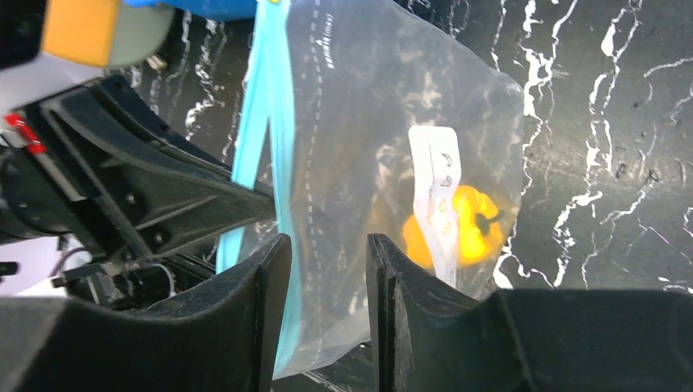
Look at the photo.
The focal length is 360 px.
### you're the gripper. is the yellow pepper at [487, 236] less than 90 millimetres from your fingertips?
Nope

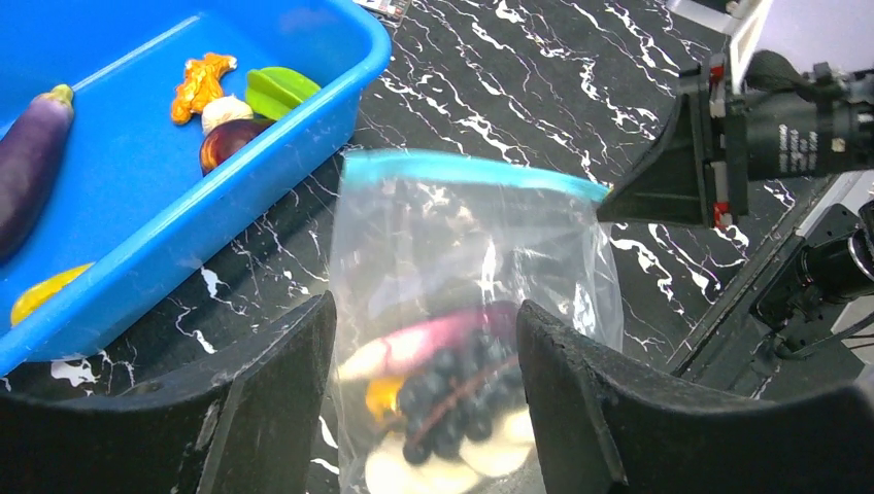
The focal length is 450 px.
### you're the gripper. is the purple eggplant at [34, 139] less than 180 millimetres from your fingertips?
Nope

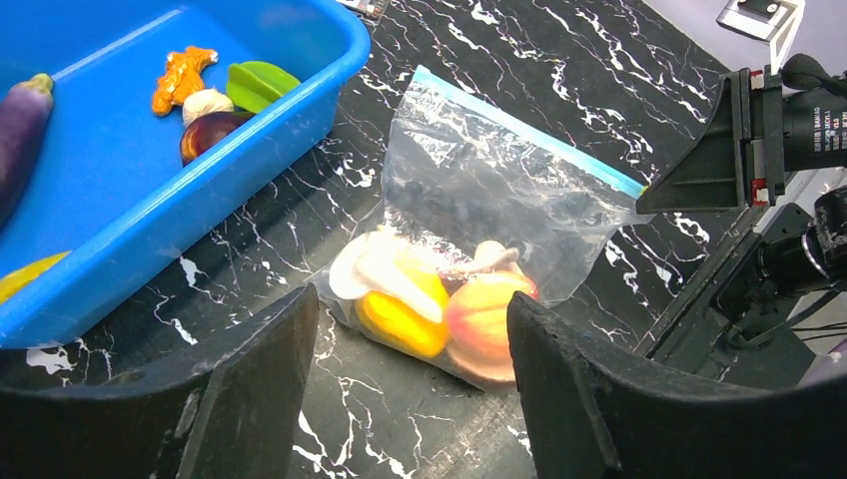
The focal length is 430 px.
### you're the gripper. is the green slice at [260, 82] less than 500 millimetres from your fingertips?
Yep

